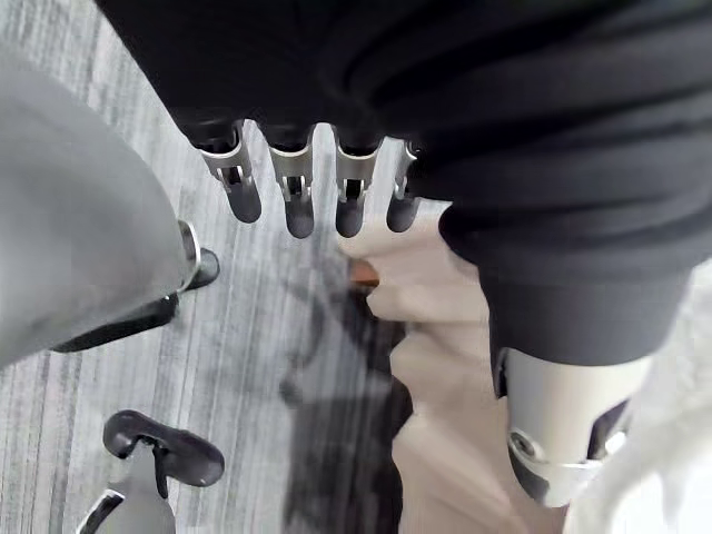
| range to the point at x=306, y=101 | 7.2 centimeters |
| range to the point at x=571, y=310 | 6.1 centimeters |
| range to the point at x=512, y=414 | 8.4 centimeters |
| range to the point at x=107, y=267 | 17.2 centimeters |
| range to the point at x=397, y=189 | 14.2 centimeters |
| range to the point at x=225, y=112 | 8.4 centimeters |
